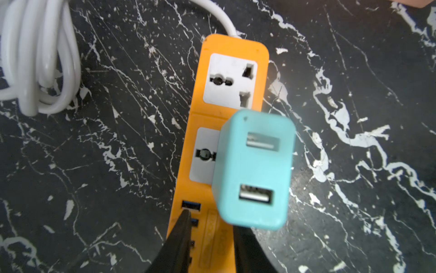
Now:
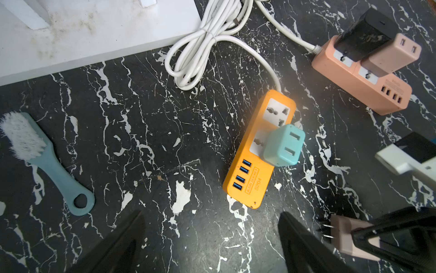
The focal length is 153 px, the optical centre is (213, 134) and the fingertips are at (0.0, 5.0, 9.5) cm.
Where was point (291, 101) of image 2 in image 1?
[255, 46]
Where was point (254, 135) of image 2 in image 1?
[195, 146]
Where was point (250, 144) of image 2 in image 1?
[188, 169]
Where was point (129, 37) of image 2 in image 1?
out of view
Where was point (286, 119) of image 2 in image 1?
[255, 87]
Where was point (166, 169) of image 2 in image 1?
[65, 263]
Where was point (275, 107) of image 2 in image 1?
[225, 71]
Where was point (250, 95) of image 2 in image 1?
[175, 68]
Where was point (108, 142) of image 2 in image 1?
out of view
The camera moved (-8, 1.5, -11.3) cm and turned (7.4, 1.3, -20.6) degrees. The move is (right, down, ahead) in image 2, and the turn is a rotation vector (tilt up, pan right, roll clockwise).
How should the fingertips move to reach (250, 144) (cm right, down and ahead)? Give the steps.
In image 1: (188, 169)
Lens distortion: small
With the camera's turn undone = (188, 169) rotated by (-7.4, -1.3, 20.6) degrees = (169, 178)
Parallax in x = 169 − 250 = -81 px
Pixels from centre = 169 − 213 = -44 px
Depth = (focal length × move right − pixels from centre × move ahead) / parallax = (153 × (-8) − (-44) × (-11.3)) / (-81) = (-1224 − 497.2) / (-81) = -1721.2 / (-81) = 21.2 cm
Right of the camera = (x − centre x) × depth / focal length = (250 − 213) × 21.2 / 153 = 5.1 cm
Down from the camera = (y − centre y) × depth / focal length = (144 − 134) × 21.2 / 153 = 1.4 cm
From the fingertips = (right, down, depth) − fingertips = (5.1, 1.4, 21.2) − (0.0, 5.0, 9.5) = (5.1, -3.6, 11.7) cm
Is that point where the fingertips would close? no
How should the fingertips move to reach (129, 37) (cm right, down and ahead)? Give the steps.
In image 1: out of view, so can't triangulate
Depth ≈ 23.2 cm
Right of the camera ≈ -12.8 cm
Down from the camera ≈ -13.7 cm
From the fingertips = (right, down, depth) − fingertips = (-12.8, -13.7, 23.2) − (0.0, 5.0, 9.5) = (-12.8, -18.7, 13.7) cm
Is that point where the fingertips would close? no
